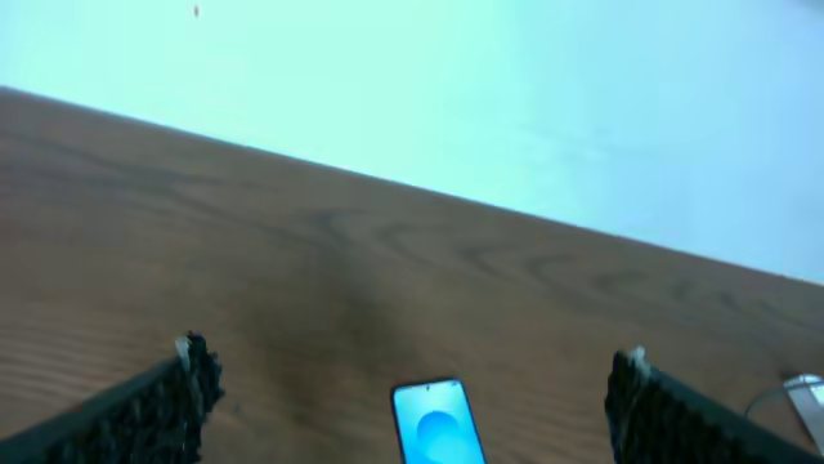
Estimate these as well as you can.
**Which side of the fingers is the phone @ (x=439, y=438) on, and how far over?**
Right 22 mm

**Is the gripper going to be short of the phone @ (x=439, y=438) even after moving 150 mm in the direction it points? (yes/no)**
Yes

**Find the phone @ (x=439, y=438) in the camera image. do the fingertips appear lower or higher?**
Higher

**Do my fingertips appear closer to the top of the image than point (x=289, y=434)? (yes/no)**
Yes

